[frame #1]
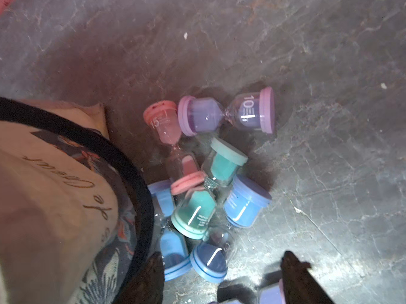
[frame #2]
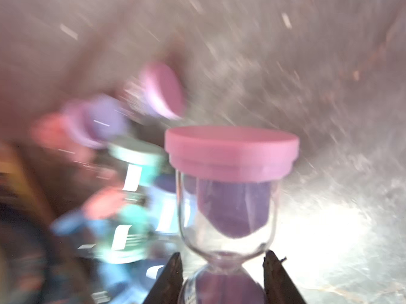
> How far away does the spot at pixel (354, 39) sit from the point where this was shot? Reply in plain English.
It's 13.8 centimeters away.
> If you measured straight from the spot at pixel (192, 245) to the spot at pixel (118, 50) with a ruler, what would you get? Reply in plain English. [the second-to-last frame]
Just about 29.2 centimeters.
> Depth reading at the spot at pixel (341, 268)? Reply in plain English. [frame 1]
18.7 centimeters or so.
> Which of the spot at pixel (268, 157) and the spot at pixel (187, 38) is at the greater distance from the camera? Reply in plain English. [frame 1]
The spot at pixel (187, 38) is further away.
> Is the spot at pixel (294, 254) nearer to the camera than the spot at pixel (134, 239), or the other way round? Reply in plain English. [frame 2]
The spot at pixel (294, 254) is the nearer one.
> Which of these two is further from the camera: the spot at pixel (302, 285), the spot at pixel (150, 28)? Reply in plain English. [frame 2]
The spot at pixel (150, 28) is farther.
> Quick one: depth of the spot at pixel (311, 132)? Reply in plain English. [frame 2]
Roughly 15.4 centimeters.
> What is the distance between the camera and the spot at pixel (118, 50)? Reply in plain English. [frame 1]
Looks like 32.7 centimeters.
